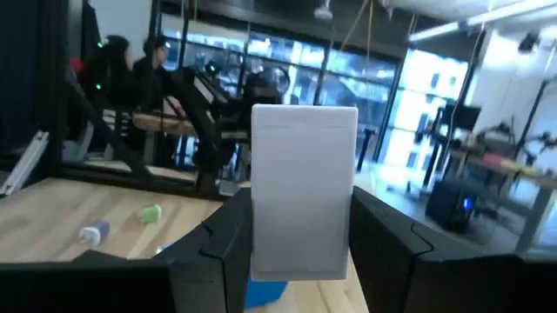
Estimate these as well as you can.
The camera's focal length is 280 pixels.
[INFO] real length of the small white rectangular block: 6.3 cm
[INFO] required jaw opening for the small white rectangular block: 3.5 cm
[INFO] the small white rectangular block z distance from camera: 9.8 cm
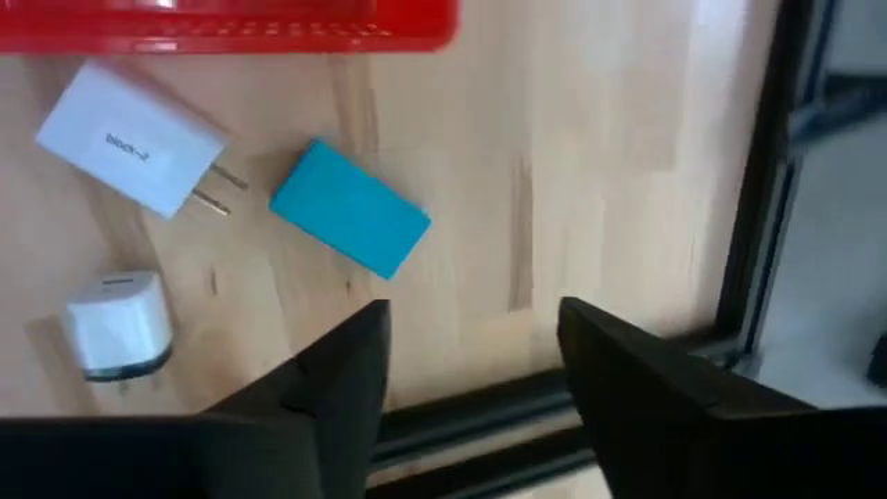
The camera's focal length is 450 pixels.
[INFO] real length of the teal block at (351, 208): 6.3 cm
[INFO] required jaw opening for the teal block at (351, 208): 3.5 cm
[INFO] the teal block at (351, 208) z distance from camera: 19.6 cm
